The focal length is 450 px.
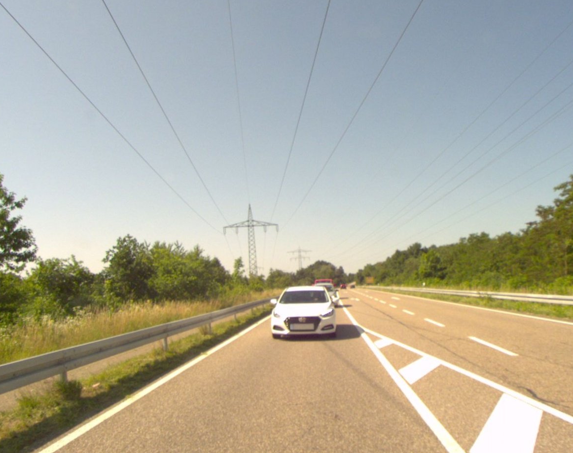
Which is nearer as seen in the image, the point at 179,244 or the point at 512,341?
the point at 512,341

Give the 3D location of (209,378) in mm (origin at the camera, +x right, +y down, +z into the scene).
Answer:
(-1375, 2771, 7898)

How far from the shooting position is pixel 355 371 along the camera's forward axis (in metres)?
8.08

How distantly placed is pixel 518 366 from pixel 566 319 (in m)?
8.85

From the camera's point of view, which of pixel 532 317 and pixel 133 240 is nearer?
pixel 532 317

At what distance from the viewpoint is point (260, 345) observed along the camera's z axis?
12060mm

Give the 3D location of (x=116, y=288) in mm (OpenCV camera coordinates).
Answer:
(-9233, 3522, 24758)

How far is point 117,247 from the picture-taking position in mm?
26268

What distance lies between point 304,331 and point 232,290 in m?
27.8

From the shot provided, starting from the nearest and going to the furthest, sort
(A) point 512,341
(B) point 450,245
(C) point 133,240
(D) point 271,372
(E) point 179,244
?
(D) point 271,372 < (A) point 512,341 < (C) point 133,240 < (E) point 179,244 < (B) point 450,245

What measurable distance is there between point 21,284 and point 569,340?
25.3 metres

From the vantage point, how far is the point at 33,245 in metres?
21.6

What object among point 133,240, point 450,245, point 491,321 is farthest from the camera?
point 450,245

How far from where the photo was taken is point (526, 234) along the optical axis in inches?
1619

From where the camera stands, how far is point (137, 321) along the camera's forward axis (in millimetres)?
16421

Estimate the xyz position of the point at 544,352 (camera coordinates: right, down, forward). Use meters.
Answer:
(5.66, 2.75, 9.27)

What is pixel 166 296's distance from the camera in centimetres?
2785

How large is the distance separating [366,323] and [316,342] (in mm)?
5477

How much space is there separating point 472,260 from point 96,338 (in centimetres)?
4459

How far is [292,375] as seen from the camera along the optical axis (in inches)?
312

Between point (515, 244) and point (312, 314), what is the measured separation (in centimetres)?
4091

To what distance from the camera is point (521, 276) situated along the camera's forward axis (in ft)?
113

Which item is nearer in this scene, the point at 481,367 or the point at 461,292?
the point at 481,367
